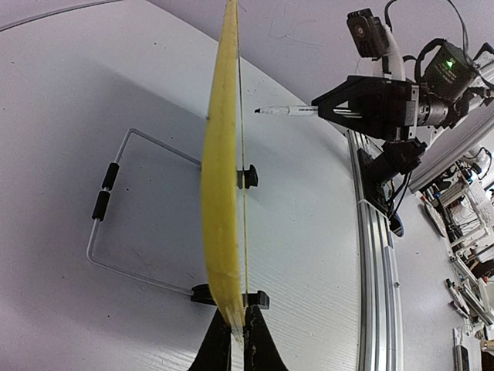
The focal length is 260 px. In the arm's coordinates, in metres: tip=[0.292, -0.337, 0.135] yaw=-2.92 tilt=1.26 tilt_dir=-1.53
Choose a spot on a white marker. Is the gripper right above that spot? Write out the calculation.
White marker: pixel (301, 110)
Spot straight below the gripper: (159, 345)
Offset right in the image ≈ 0.064 m
Offset up in the image ≈ 0.194 m
Image right, in the arm's axes = (cos(yaw), sin(yaw)) = (cos(-2.92), sin(-2.92)) = (-0.976, -0.220)
Image up, in the arm's axes = (-sin(yaw), cos(yaw)) = (0.220, -0.976)
Move = offset right × image right + offset up × image up = 0.064 × (-0.976, -0.220) + 0.194 × (0.220, -0.976) = (-0.020, -0.203) m
Target = tip + move = (0.292, -0.337) + (-0.020, -0.203) = (0.272, -0.540) m
Distance to move = √((-0.020)² + (-0.203)²) = 0.204 m
Lined up (within 0.02 m)? 0.204 ≥ 0.02, so no
